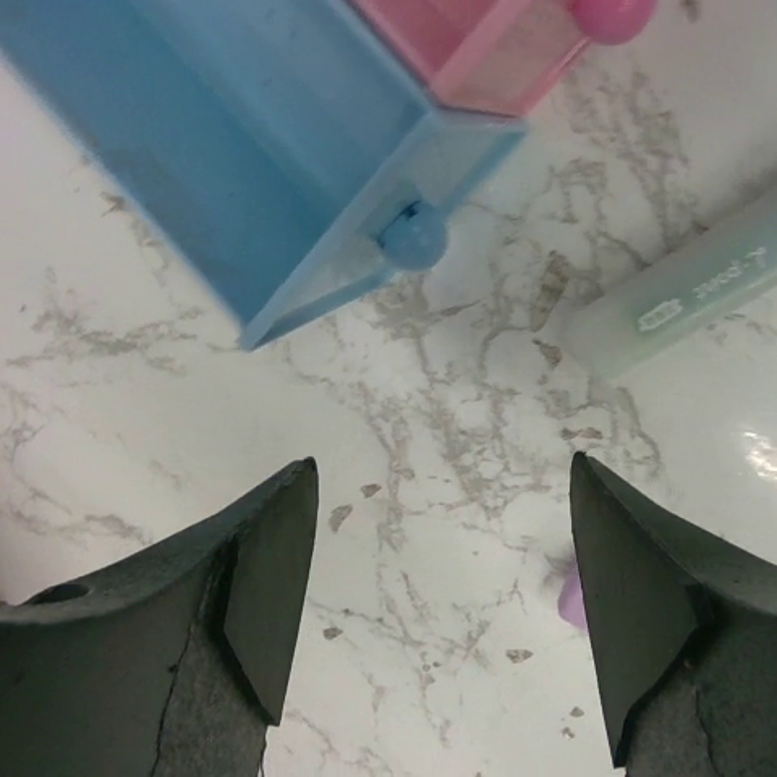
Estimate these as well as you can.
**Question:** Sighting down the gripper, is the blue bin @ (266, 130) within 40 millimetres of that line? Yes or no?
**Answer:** no

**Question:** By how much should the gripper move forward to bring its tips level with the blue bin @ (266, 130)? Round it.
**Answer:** 5 inches

